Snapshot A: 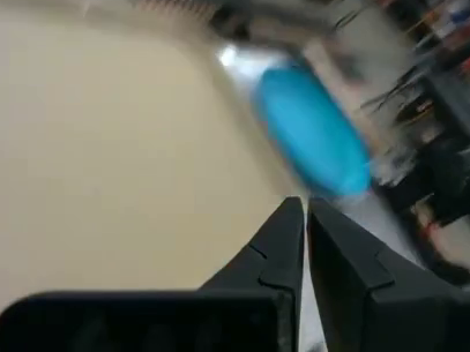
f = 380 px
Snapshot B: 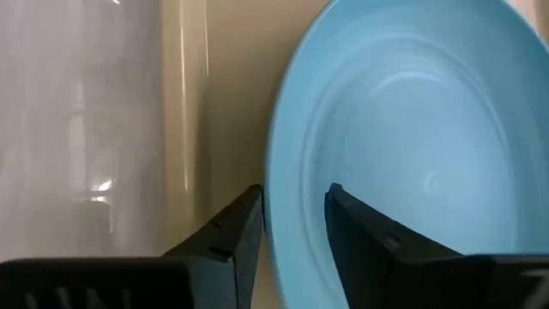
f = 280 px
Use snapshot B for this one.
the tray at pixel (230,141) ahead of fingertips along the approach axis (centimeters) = 2.9
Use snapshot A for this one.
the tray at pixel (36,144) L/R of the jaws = left
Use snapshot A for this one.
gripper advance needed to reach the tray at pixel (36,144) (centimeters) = 18.6
